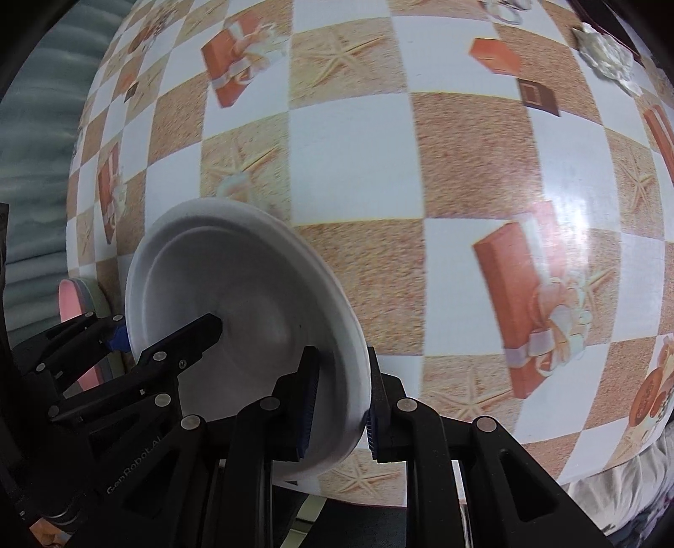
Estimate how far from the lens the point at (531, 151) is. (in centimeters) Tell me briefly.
The depth is 11.3 cm.
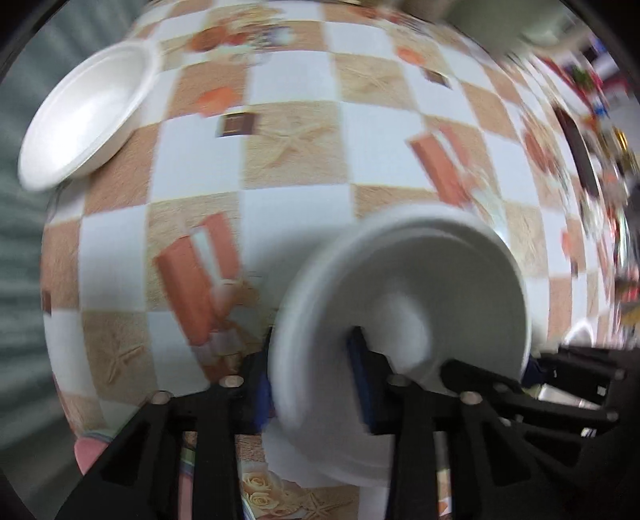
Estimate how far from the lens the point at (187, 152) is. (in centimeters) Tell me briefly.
The depth is 12.6 cm.
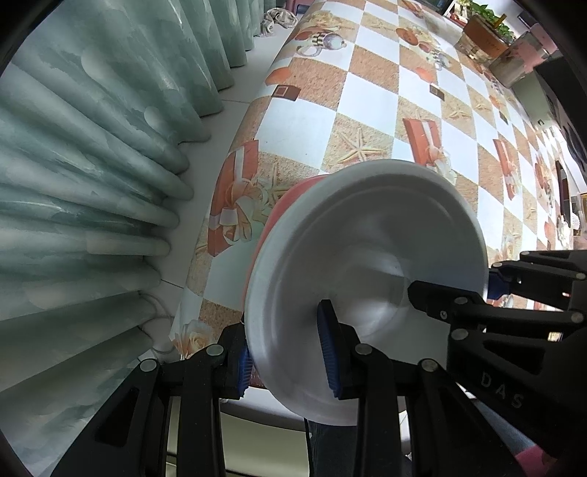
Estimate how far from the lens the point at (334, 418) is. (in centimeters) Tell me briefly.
The depth is 8.8 cm.
